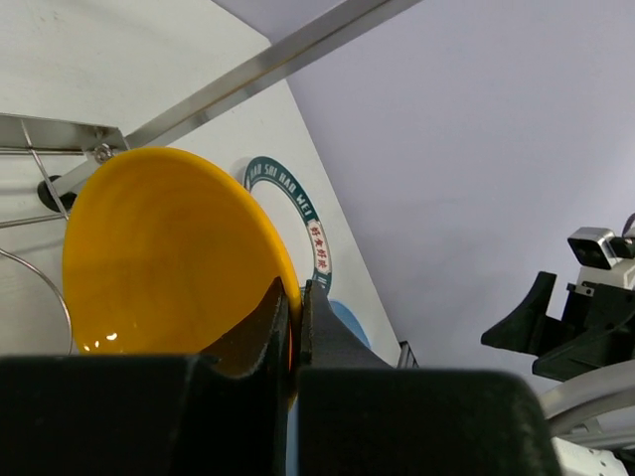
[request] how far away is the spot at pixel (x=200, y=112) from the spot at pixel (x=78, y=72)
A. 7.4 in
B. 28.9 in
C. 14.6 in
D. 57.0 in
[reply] A
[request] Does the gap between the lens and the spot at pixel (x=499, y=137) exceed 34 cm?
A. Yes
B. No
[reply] A
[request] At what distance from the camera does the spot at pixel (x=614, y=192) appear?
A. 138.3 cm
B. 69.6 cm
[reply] B
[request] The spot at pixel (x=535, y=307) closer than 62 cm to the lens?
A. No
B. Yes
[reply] B
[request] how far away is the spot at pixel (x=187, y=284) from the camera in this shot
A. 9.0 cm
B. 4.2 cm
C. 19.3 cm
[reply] C
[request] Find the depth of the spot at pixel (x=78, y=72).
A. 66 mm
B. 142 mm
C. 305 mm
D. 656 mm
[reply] C
